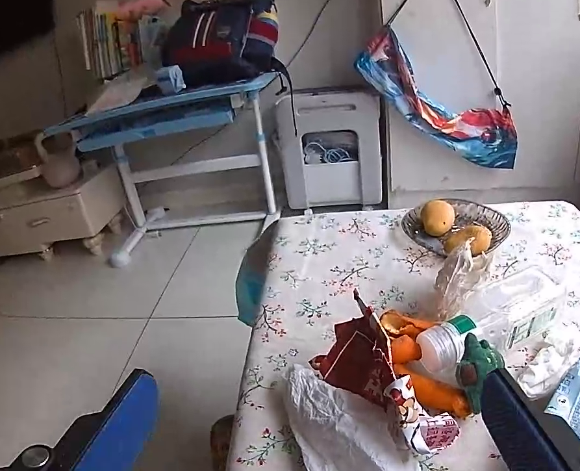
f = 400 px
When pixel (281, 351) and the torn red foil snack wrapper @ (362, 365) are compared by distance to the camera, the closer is the torn red foil snack wrapper @ (362, 365).
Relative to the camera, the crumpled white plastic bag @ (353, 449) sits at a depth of 28 cm.
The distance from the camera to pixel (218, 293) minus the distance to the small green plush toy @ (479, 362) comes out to 95 cm.
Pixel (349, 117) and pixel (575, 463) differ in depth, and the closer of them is pixel (575, 463).
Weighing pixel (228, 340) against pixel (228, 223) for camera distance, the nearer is pixel (228, 340).
